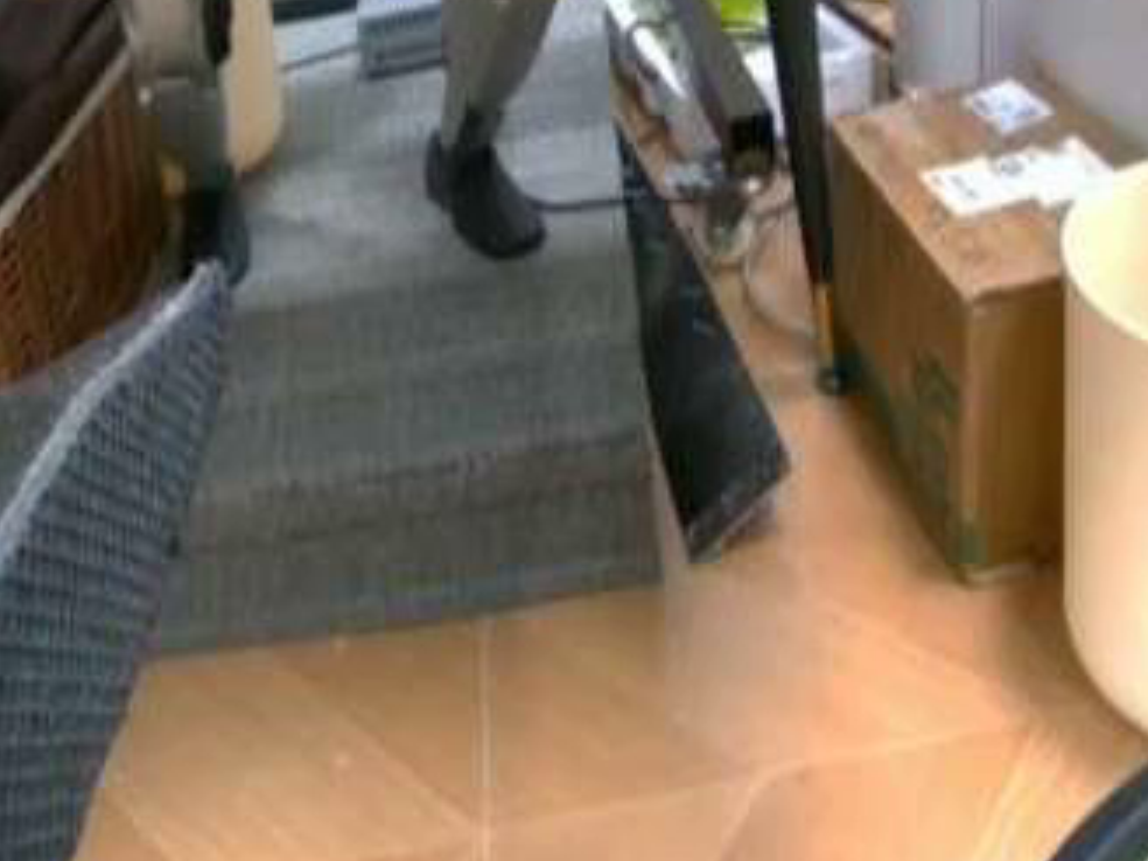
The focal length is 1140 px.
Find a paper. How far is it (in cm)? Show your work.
Pixel: (1023, 176)
Opposite edges: (940, 197), (1105, 164)
Apparent span = √((1105 − 940)² + (197 − 164)²) = 168 px
True span ≈ 13.7 cm
Depth = focal length × true span ÷ apparent span = 1140 × 13.7 ÷ 168 = 93.0 cm
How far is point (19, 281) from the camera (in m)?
0.941
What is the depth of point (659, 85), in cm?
151.8
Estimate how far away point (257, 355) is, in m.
1.050
